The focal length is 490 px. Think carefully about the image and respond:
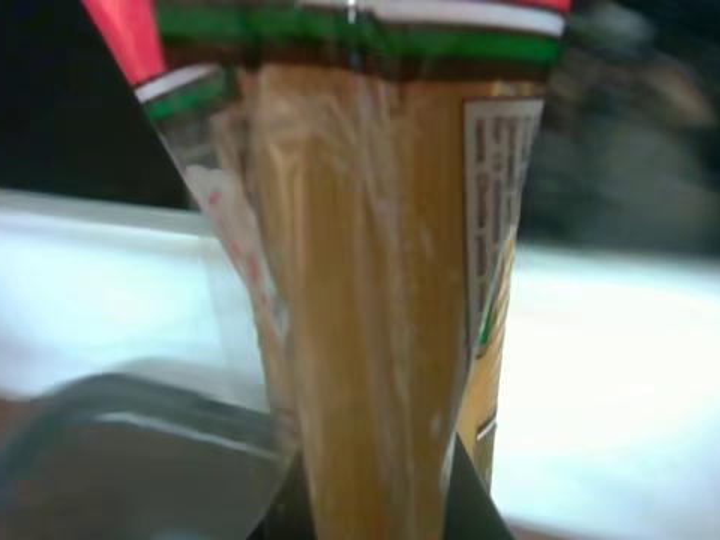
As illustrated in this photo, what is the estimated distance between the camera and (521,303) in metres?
0.45

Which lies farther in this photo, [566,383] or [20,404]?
[20,404]

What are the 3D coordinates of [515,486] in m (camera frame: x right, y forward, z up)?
(0.196, 0.602, -0.273)

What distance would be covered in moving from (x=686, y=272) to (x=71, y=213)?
66.4cm

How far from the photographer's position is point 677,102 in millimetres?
376

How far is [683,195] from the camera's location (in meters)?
0.41

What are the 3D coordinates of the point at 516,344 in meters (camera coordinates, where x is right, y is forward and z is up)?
(0.157, 0.479, -0.074)

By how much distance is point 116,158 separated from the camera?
1.909 feet

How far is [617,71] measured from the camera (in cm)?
37.9

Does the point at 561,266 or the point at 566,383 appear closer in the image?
the point at 561,266

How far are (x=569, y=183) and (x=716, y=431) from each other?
0.29m

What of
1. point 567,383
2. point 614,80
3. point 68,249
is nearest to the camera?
point 614,80

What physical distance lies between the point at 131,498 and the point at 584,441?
1.685 ft

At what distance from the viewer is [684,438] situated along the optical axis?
0.48m

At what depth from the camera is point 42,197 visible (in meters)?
0.64

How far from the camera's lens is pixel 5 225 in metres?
0.63

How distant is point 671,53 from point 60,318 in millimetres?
788
